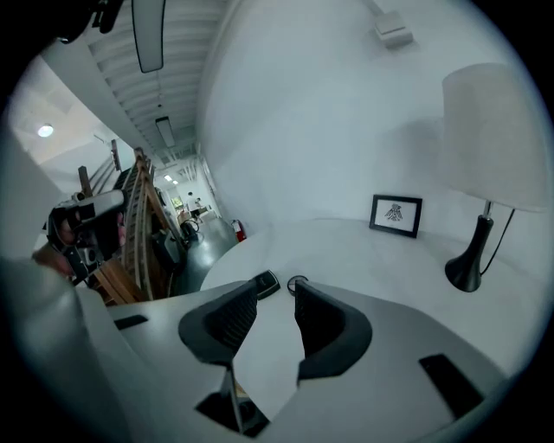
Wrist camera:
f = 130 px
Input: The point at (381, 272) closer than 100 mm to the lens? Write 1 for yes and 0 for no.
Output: 0
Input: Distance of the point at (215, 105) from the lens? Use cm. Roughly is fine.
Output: 106 cm from the camera.
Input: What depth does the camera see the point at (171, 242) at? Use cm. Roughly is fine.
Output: Estimated at 187 cm.
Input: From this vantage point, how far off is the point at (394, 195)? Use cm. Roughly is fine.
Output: Approximately 31 cm.
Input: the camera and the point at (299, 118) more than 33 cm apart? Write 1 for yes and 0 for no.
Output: 1
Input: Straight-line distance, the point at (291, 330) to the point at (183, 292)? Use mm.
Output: It comes to 1843 mm.
